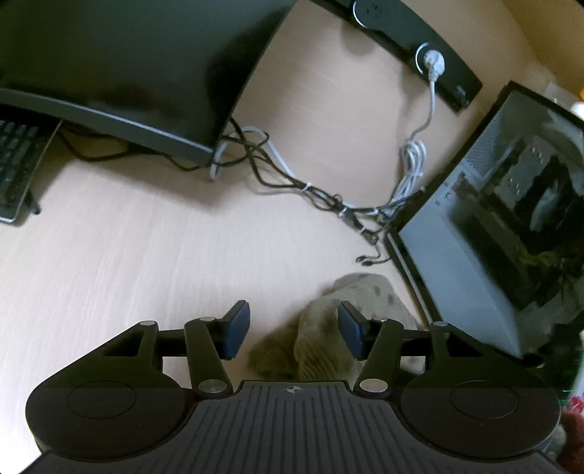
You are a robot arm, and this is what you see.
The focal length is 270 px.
Depth estimate for the pale wood-grain desk at (139, 263), please. Measure in cm. 21.0 cm
Find out if the point at (504, 219) is farther than 20 cm from the camera Yes
quick q: the dark monitor at (120, 69) under 8 cm from the cam? No
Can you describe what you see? I see a pale desk with a dark screen, part of a keyboard, tangled cables, a black power strip with a white plug, a crumpled grey-brown item and a dark glossy panel at the right, with my black gripper in front.
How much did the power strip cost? I can't tell its price from a photo.
Estimate the camera's range to the white plug at (434, 62). Measure in cm. 29.7 cm
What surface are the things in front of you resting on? A pale desktop.
